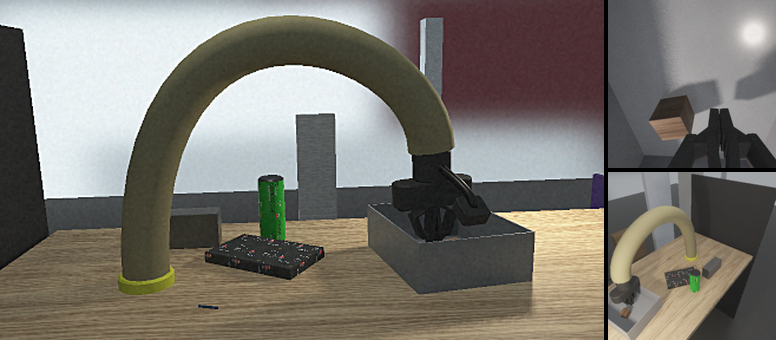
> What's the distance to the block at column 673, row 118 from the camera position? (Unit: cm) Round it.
12cm.
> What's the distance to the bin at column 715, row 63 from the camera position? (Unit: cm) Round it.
12cm.
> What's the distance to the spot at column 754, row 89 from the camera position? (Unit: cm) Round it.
13cm.
